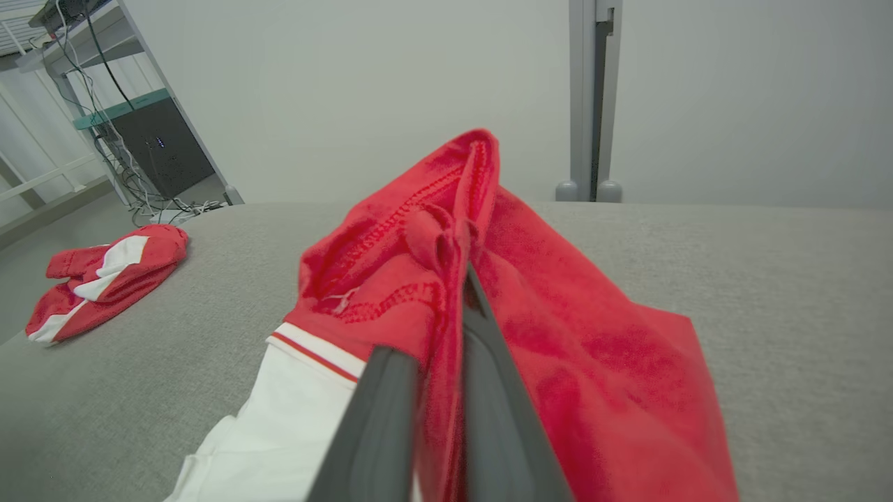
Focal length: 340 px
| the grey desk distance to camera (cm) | 18.5 |
